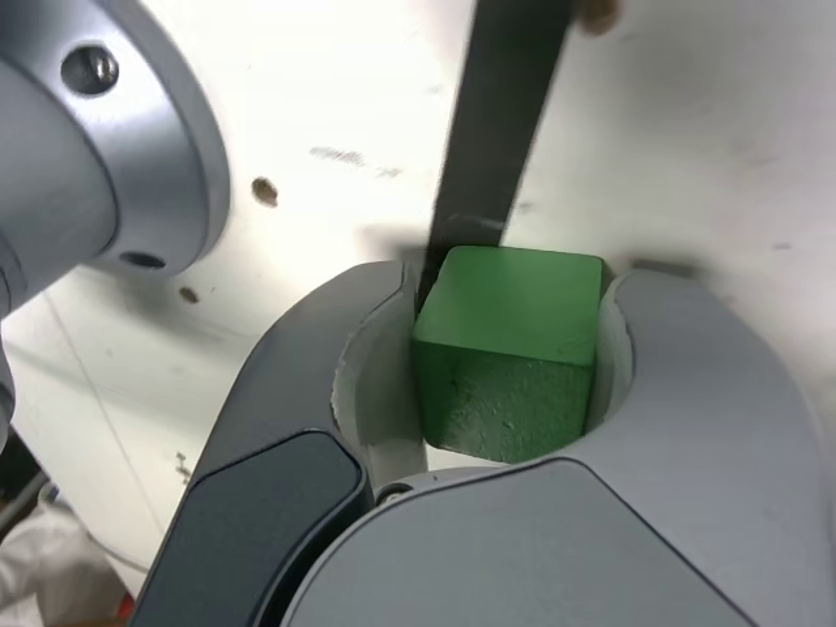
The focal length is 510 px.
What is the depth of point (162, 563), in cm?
6.1
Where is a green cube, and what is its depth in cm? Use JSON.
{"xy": [512, 353], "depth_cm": 10.5}
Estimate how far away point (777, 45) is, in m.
0.09
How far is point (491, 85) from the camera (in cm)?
11.2
